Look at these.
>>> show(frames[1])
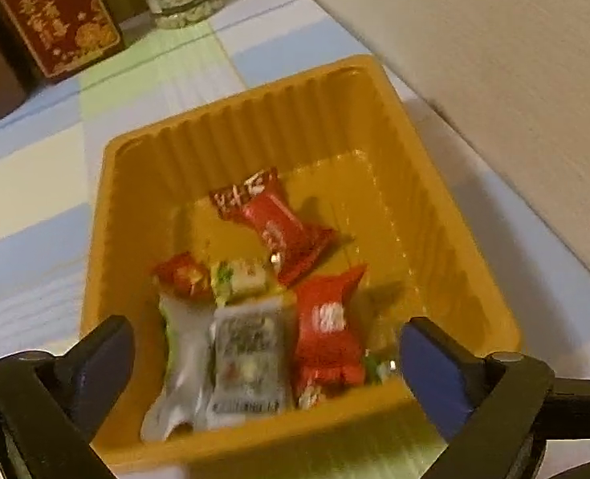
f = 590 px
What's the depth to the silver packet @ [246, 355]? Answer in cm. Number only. 33.4
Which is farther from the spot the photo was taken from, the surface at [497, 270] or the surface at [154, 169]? surface at [154, 169]
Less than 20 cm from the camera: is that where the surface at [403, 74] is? no
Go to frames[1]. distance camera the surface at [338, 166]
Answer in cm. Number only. 45.7
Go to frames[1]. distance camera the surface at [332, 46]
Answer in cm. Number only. 58.4
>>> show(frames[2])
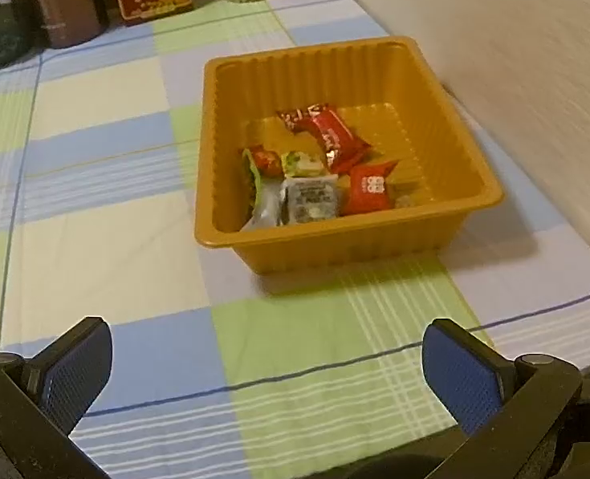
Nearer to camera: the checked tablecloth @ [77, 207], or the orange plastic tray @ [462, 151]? orange plastic tray
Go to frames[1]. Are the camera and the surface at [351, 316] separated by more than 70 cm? no
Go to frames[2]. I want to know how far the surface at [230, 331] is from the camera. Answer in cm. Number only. 43.0
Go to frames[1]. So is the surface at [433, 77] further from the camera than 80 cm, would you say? no
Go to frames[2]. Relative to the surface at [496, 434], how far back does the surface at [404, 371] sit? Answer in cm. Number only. 31.9
